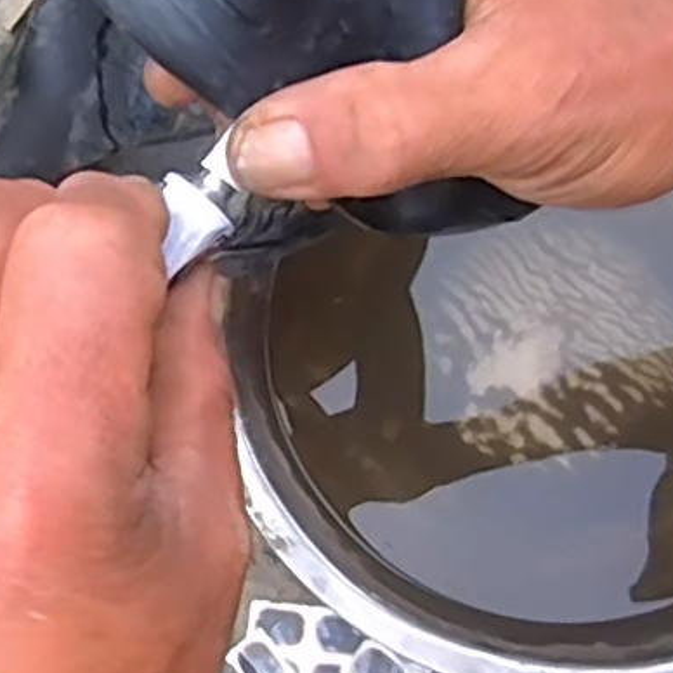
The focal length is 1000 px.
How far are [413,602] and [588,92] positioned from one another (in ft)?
1.140

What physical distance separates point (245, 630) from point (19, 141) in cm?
40.7

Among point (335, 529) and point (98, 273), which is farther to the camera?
point (335, 529)

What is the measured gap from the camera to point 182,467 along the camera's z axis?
0.635 ft

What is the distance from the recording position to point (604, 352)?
599 millimetres

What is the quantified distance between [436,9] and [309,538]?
12.91 inches

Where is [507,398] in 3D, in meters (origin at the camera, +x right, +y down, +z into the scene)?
(0.100, 0.037, 0.589)

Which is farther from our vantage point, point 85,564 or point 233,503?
point 233,503

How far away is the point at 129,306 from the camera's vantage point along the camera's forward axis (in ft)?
0.520

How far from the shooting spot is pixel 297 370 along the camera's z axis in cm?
59.0

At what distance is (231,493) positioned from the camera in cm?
20.0

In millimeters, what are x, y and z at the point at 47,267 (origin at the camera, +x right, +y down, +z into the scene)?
(-45, -10, 155)

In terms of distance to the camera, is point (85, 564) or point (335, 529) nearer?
point (85, 564)

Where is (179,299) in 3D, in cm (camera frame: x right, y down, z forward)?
(-3.3, -0.8, 21.2)

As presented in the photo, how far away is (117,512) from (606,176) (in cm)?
12.5

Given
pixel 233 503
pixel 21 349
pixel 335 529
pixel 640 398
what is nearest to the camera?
pixel 21 349

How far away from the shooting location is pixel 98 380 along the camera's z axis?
6.09 inches

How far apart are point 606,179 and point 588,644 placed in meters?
0.345

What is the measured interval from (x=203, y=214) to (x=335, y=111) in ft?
0.112

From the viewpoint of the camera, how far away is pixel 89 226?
158mm

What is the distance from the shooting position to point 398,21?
214 mm

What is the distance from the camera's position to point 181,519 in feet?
0.609

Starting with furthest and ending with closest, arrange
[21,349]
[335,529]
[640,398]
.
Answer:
[640,398] → [335,529] → [21,349]
